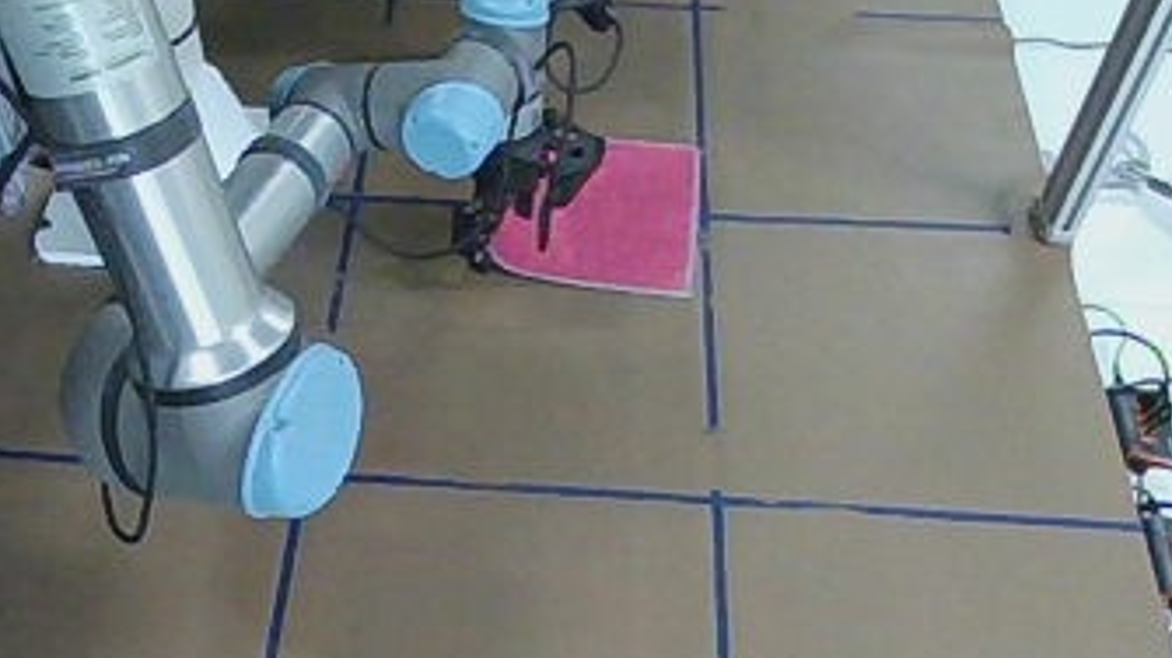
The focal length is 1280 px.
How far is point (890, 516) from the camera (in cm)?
122.3
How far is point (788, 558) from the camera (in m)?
1.196
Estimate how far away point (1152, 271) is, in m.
1.557
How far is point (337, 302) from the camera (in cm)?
138.6
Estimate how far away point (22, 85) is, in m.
0.707
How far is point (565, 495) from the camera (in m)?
1.231
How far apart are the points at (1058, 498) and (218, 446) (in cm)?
83.3
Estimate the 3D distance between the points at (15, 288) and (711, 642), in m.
0.834
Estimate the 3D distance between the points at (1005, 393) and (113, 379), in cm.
90.1
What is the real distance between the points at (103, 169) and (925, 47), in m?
1.274
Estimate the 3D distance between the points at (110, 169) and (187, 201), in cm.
4.8
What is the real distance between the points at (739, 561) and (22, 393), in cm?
73.6
